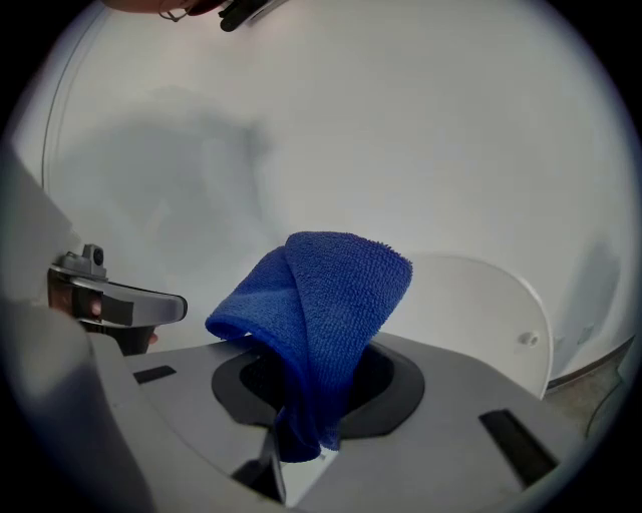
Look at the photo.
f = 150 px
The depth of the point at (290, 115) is 45.0 cm.
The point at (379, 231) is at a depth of 42.7 cm.
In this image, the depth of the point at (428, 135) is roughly 29.4 cm.
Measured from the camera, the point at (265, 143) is 52.9 cm away.
